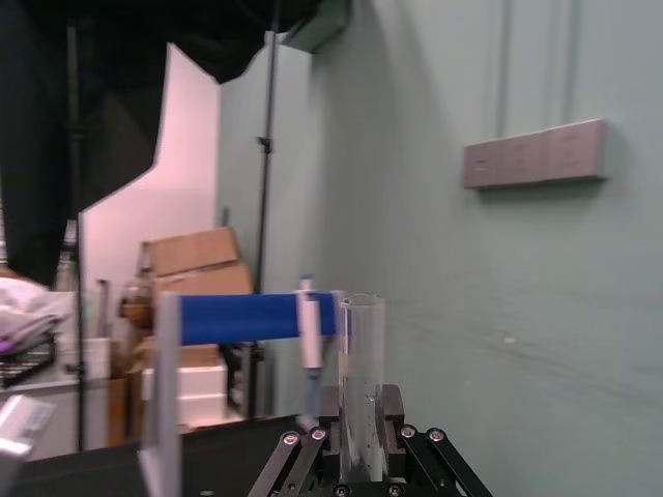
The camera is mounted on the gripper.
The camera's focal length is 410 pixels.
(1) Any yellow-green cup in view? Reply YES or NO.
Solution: NO.
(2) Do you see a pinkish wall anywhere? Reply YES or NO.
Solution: YES.
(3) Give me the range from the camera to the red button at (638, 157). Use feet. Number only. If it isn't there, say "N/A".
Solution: N/A
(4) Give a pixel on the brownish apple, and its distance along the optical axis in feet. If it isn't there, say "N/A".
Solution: N/A
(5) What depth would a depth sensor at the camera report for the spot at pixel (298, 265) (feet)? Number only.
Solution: 5.1
